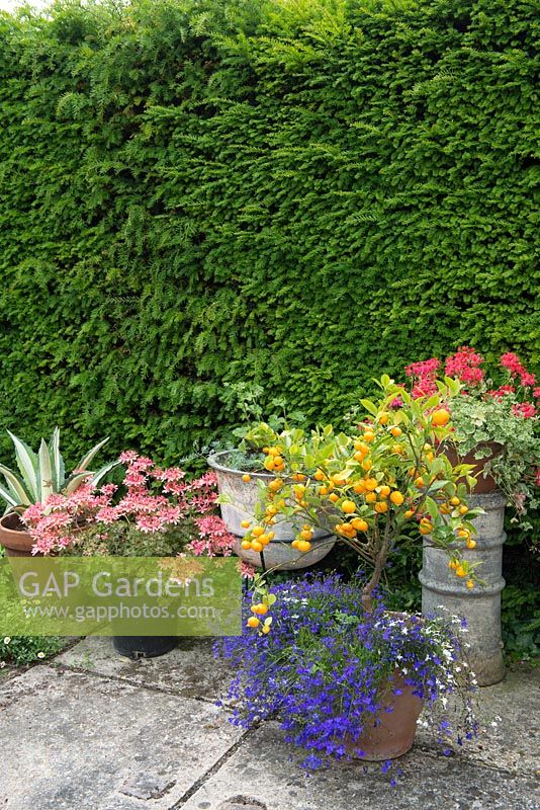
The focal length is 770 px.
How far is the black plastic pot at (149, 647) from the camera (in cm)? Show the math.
Endpoints: (113, 647), (175, 647)
Real size ≈ 30.1 cm
Size in pixels = 175 - 113 = 62 px
Depth = focal length · real size / size in pixels = 770 · 30.1 / 62 = 373.8 cm
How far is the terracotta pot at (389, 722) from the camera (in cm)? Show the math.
Endpoints: (404, 678), (355, 758)
Real size ≈ 33.6 cm
Size in pixels = √((404 - 355)² + (758 - 678)²) = 94 px
Depth = focal length · real size / size in pixels = 770 · 33.6 / 94 = 275.2 cm
